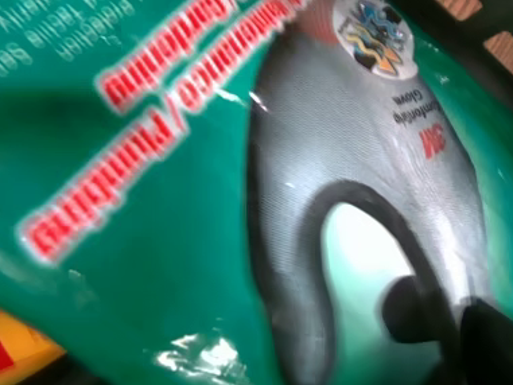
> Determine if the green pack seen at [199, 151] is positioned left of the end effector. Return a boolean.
True
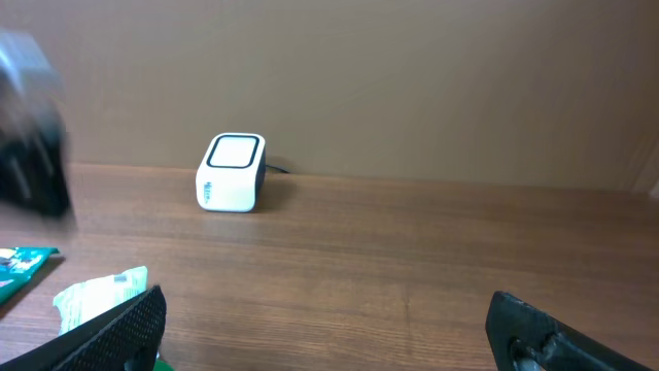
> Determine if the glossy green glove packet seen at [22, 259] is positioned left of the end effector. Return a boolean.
True
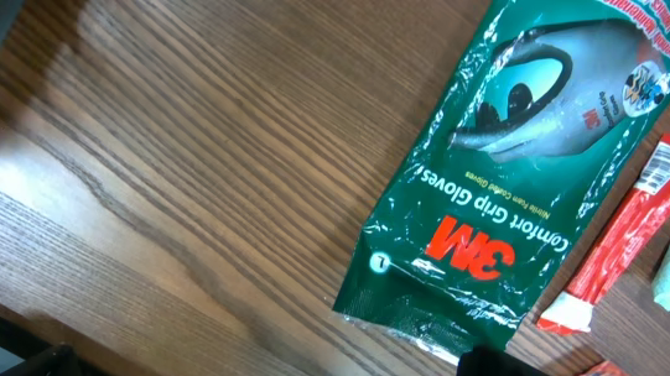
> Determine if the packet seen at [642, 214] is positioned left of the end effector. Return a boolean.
False
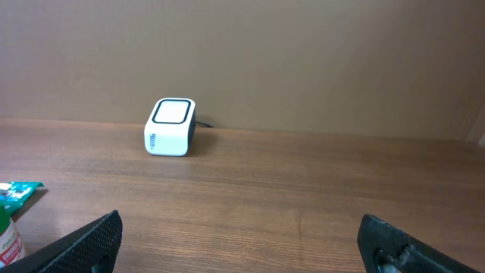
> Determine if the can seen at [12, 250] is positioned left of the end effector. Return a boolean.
True
